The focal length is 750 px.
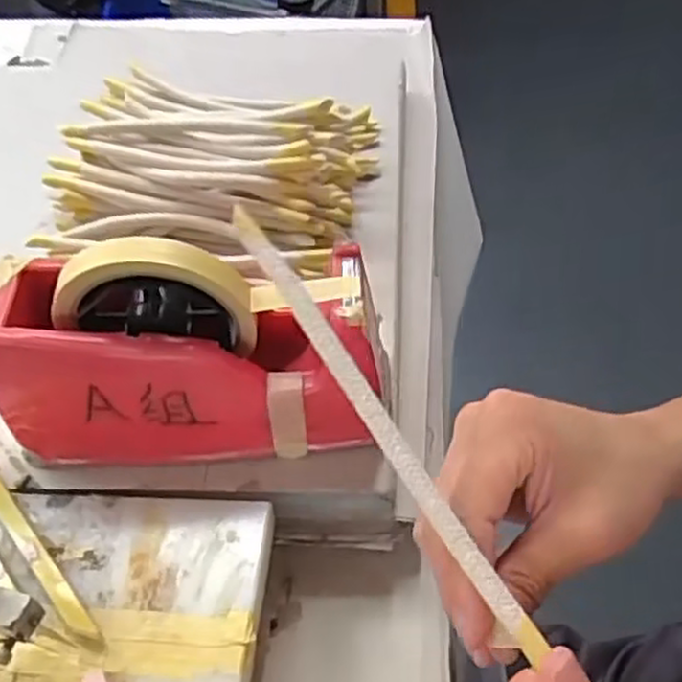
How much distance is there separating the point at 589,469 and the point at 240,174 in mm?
317

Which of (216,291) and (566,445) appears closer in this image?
(566,445)

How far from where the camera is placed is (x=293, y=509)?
41.7 cm

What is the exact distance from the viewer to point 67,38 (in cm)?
78.1

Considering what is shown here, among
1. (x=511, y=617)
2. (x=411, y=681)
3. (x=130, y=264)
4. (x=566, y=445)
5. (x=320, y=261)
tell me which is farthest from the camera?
(x=320, y=261)

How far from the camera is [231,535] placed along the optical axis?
1.270 feet

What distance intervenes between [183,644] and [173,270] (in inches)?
6.93

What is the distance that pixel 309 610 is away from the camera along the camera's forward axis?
42.4 centimetres

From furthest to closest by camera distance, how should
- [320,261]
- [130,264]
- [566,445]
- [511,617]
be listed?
[320,261] → [130,264] → [566,445] → [511,617]

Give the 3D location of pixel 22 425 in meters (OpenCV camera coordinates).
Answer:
(-0.164, 0.046, 0.399)

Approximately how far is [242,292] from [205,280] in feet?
0.061

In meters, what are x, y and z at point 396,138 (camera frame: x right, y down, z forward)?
(0.046, -0.161, 0.634)

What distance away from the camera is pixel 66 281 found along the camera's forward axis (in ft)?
1.181

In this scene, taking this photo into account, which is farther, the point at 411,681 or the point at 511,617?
the point at 411,681

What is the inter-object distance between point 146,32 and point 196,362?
1.773 ft

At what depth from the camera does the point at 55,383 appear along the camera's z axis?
377 millimetres

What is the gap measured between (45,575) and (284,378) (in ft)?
0.503

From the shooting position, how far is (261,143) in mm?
516

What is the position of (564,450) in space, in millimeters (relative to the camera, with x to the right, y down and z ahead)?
(83, 41, 272)

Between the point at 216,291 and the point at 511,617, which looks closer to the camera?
the point at 511,617

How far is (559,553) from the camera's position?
269 mm

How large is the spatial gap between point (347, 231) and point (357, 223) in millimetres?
12

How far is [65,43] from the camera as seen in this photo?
30.83 inches
